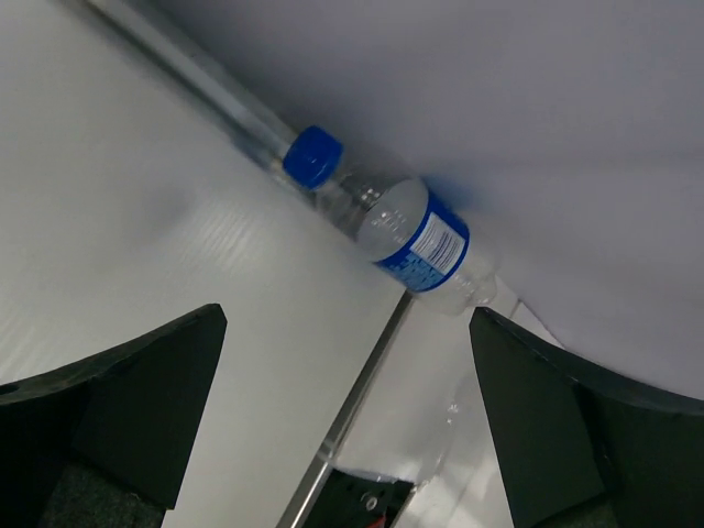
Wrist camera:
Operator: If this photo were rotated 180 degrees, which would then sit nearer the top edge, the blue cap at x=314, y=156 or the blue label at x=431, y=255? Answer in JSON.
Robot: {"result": "the blue label"}
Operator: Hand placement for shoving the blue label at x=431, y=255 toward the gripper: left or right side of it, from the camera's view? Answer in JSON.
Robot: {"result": "right"}
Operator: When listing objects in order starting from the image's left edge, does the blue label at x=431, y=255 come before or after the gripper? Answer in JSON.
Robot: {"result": "after"}
